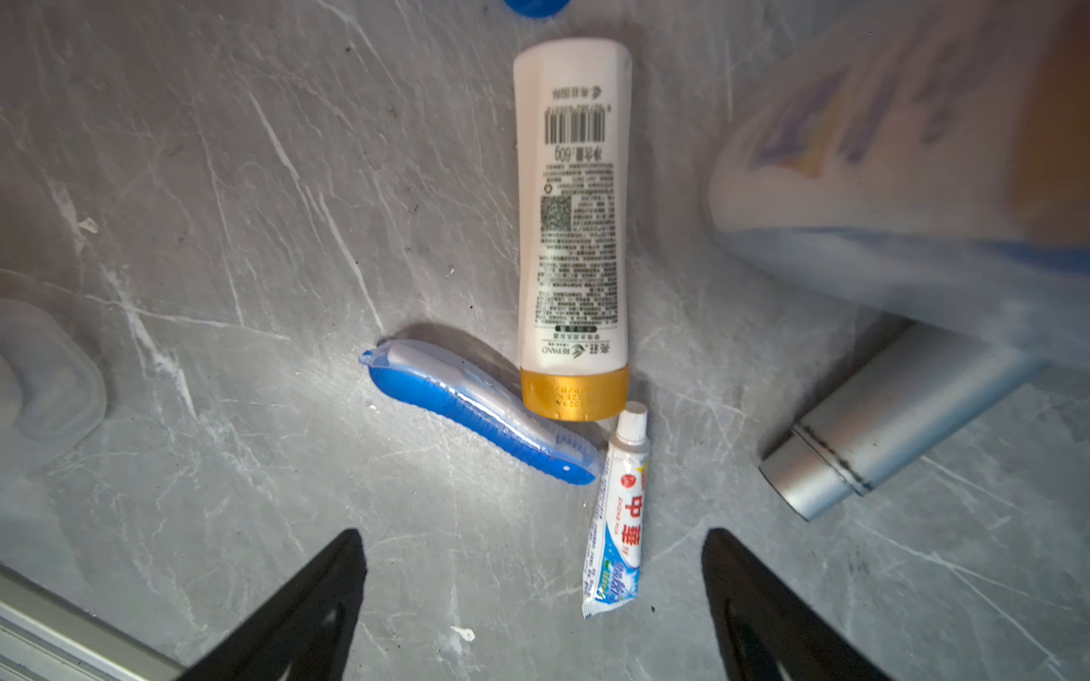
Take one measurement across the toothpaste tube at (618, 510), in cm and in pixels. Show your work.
Actual size: about 2.1 cm
Opposite edges: (594, 508), (643, 513)
Size in the image = sqrt((643 - 594)^2 + (513 - 508)^2) = 49 px
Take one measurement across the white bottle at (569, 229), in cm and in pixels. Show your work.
Actual size: about 3.6 cm
Opposite edges: (520, 229), (624, 229)
Size in the image = 624 - 520 = 104 px
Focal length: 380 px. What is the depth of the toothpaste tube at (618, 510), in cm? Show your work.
Depth = focal length * actual size / size in the image = 380 * 2.1 / 49 = 16.3 cm
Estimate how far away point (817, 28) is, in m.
0.13
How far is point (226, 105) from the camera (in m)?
0.15
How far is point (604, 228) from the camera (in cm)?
12.6
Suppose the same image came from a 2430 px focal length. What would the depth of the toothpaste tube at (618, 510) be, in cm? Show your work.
Depth = focal length * actual size / size in the image = 2430 * 2.1 / 49 = 104.1 cm
